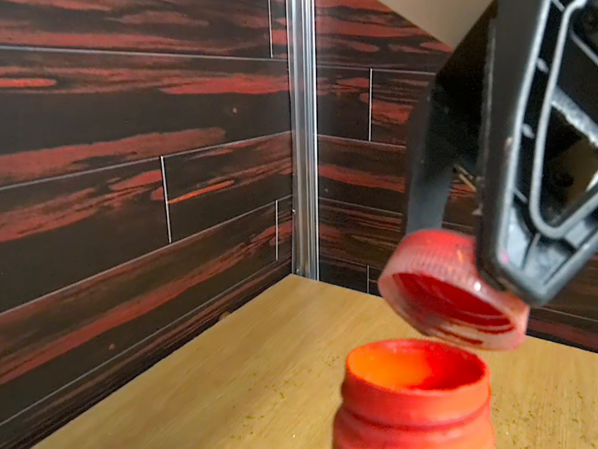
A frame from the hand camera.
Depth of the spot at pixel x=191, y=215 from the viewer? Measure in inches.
~24.9 in.
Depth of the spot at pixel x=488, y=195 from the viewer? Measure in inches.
~3.3 in.
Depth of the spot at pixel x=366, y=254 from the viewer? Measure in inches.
~31.2 in.
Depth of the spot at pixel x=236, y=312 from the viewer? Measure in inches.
~28.7 in.
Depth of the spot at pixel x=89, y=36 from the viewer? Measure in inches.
~19.1 in.
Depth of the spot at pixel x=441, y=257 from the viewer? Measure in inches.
~3.3 in.
